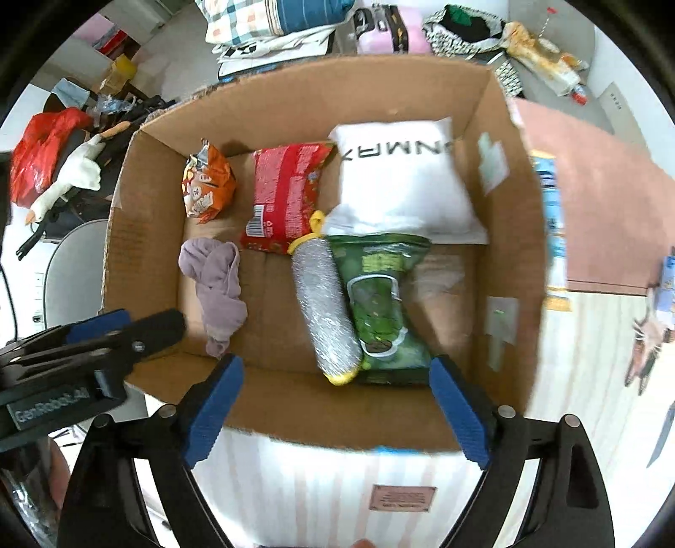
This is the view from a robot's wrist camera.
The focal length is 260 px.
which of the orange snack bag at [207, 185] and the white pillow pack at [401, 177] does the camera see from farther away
The orange snack bag.

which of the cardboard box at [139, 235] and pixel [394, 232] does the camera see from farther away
The cardboard box at [139, 235].

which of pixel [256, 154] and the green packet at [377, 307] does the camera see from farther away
Pixel [256, 154].

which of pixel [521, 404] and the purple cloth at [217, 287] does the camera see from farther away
The purple cloth at [217, 287].

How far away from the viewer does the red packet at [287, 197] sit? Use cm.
20.9 centimetres.

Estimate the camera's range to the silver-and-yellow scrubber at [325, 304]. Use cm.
19.0 centimetres.

